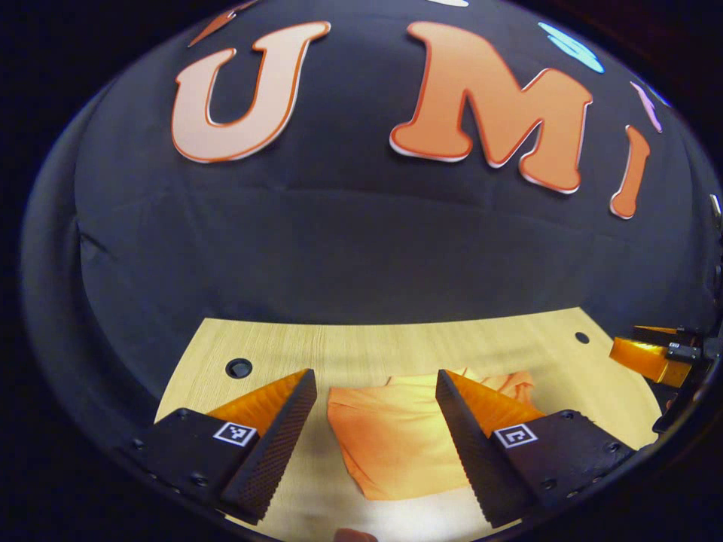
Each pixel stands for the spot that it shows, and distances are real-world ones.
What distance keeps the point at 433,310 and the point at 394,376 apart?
0.674 feet

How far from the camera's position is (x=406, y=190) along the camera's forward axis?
1.206ft

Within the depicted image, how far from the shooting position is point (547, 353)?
1.415ft

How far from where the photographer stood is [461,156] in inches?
12.77

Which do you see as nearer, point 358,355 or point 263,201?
point 263,201

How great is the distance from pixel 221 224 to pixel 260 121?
0.216m

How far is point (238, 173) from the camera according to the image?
0.334 meters

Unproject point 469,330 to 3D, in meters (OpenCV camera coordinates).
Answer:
(0.268, 0.170, 0.542)

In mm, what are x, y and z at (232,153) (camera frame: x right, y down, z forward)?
(-216, -218, 312)

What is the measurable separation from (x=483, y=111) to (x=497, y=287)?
42.5 cm

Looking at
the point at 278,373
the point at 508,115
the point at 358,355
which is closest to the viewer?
the point at 508,115

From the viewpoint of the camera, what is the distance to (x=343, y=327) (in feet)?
1.852

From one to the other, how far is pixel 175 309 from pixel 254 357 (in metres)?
0.247

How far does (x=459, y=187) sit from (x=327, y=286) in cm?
32.5

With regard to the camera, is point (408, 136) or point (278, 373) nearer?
point (408, 136)

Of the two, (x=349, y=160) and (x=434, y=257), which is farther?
(x=434, y=257)

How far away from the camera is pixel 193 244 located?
0.390 metres

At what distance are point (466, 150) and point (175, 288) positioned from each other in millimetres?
659

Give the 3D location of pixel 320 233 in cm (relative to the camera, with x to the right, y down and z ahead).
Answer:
(-7.2, -7.3, 40.9)

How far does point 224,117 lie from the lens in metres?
0.272

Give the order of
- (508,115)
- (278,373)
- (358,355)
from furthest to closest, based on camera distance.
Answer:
(358,355), (278,373), (508,115)

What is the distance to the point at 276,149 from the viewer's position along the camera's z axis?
32.0 cm

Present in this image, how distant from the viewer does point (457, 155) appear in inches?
12.72
